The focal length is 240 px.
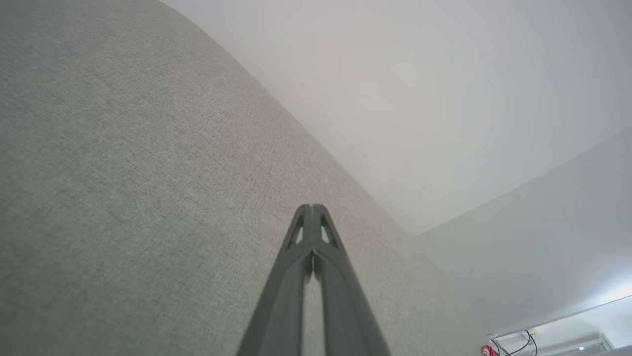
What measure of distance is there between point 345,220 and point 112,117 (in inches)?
10.66

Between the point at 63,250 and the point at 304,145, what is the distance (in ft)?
0.991

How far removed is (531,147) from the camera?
2.026 ft

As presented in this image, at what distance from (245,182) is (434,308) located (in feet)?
1.241

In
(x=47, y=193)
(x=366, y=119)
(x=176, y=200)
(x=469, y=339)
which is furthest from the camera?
(x=366, y=119)

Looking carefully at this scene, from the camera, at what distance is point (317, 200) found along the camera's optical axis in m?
0.310

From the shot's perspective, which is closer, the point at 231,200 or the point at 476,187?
the point at 231,200

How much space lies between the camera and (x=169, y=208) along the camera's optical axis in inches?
6.72

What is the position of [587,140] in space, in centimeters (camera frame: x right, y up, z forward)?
(69.5, 7.4, 58.6)

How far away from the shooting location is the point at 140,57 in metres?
0.246

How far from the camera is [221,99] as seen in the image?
297mm

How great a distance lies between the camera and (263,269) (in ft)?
0.648

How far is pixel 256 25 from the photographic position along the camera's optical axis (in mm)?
541

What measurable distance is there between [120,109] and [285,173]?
0.553 ft

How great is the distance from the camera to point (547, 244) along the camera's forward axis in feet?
2.544

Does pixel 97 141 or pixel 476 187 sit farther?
pixel 476 187

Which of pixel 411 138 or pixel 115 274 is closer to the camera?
pixel 115 274

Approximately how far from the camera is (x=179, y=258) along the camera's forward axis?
159 millimetres

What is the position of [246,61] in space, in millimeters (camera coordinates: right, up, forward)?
(-168, 261, 581)

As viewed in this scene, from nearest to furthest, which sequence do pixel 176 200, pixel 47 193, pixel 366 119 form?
pixel 47 193
pixel 176 200
pixel 366 119

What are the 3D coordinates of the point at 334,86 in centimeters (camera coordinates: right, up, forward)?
(4.5, 20.4, 59.5)

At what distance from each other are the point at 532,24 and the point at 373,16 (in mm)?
323

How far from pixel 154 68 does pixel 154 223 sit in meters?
0.178
